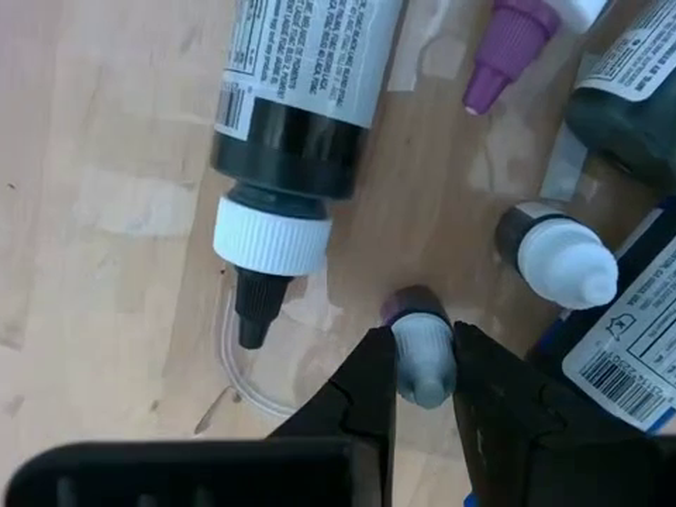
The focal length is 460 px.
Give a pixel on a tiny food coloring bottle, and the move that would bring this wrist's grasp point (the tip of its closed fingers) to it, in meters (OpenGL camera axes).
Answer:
[417, 342], offset (-0.001, 0.000, 0.007)

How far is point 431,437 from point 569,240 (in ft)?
0.28

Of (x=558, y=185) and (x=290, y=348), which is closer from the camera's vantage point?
(x=558, y=185)

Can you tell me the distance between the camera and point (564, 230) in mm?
100

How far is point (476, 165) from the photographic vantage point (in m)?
0.13

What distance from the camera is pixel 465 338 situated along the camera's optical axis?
93mm

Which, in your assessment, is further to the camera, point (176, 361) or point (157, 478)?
point (176, 361)

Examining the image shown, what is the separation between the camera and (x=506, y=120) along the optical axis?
0.409 ft

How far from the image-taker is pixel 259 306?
119mm

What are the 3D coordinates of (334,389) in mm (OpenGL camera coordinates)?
(0, -21, -72)

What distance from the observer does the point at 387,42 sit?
0.335 ft

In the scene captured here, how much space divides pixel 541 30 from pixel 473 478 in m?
0.10

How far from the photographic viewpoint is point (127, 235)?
14.5cm

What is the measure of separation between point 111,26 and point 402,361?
0.394 feet

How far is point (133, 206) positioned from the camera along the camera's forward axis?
14.3 cm

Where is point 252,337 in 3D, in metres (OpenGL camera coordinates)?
(-0.023, -0.023, -0.128)

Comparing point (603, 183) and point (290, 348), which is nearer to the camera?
point (603, 183)

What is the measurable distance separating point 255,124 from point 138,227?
0.07 metres
